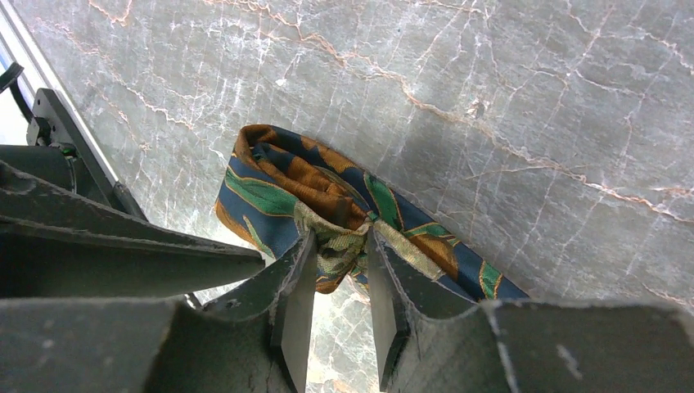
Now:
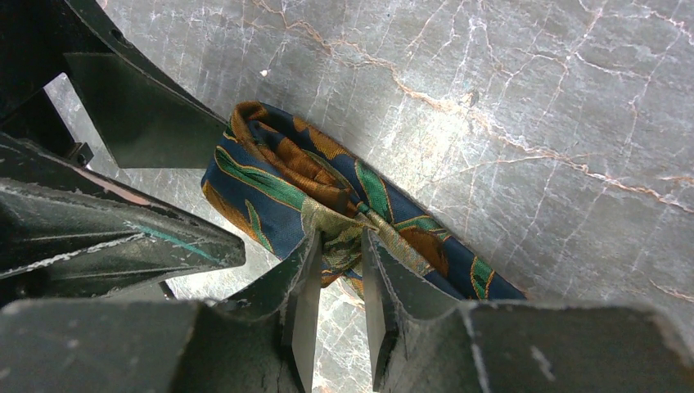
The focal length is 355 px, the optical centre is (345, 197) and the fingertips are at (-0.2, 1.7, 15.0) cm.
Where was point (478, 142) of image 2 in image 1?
[483, 151]
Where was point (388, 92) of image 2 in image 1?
[398, 103]
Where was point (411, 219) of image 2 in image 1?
[420, 226]
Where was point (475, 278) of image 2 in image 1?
[484, 281]
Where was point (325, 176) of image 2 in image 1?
[335, 188]
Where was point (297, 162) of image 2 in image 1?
[309, 178]
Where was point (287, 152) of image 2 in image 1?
[299, 170]
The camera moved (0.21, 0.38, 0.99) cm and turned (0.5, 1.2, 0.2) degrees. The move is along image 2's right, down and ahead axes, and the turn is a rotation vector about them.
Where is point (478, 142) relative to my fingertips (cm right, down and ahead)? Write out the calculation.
Same point in image 1: (483, 151)
Lens distortion: small, but the point shifts too little to triangulate reliably
Depth ≈ 13.5 cm
Right of the camera = (x − centre x) × depth ÷ focal length = (478 − 345) × 13.5 ÷ 355 = 5.1 cm
Down from the camera = (y − centre y) × depth ÷ focal length = (142 − 197) × 13.5 ÷ 355 = -2.1 cm
From the fingertips = (right, down, depth) − fingertips = (5.1, -2.1, 13.5) − (-0.2, 1.7, 15.0) = (5.3, -3.8, -1.5) cm
Is that point where the fingertips would close? no
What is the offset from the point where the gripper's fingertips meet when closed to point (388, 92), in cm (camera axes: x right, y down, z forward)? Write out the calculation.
Same point in image 1: (398, 103)
Lens distortion: small
Corrected for the turn = (398, 103) rotated by (-0.5, -1.2, -0.2) degrees = (390, 106)
Parallax in y = 106 − 92 = 14 px
Pixels from centre = 106 − 197 = -91 px
Depth = (focal length × move down − pixels from centre × move ahead) ÷ parallax = (355 × 0.38 − (-91) × 0.99) ÷ 14 = (134.9 − (-90.09)) ÷ 14 = 224.99 ÷ 14 = 16.1 cm
Right of the camera = (x − centre x) × depth ÷ focal length = (388 − 345) × 16.1 ÷ 355 = 2.0 cm
Down from the camera = (y − centre y) × depth ÷ focal length = (92 − 197) × 16.1 ÷ 355 = -4.8 cm
From the fingertips = (right, down, depth) − fingertips = (2.0, -4.8, 16.1) − (-0.2, 1.7, 15.0) = (2.2, -6.5, 1.1) cm
Is that point where the fingertips would close? no
